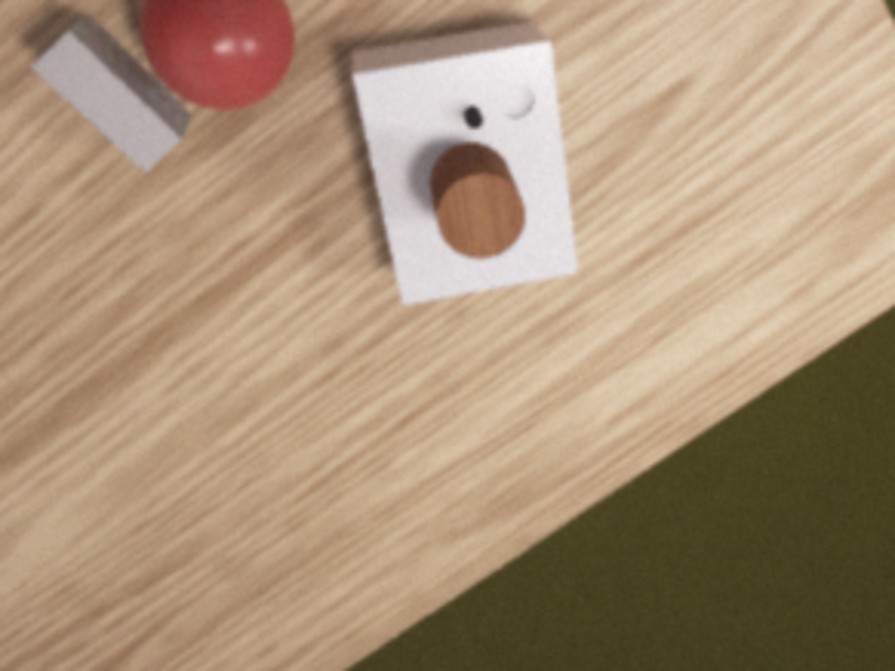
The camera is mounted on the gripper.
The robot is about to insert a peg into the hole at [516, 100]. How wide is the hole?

Roughly 0.017 m

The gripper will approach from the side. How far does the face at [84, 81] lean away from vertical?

Roughly 90°

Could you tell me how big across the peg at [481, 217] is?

Roughly 0.040 m

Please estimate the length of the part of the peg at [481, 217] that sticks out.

Roughly 0.048 m

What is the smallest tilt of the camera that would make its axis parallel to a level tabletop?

Roughly 62°

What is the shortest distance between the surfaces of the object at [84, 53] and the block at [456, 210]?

Roughly 0.083 m

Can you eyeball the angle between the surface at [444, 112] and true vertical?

Roughly 90°

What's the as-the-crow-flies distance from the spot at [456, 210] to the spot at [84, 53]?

Roughly 0.176 m

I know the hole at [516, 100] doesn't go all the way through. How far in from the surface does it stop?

Roughly 0.006 m

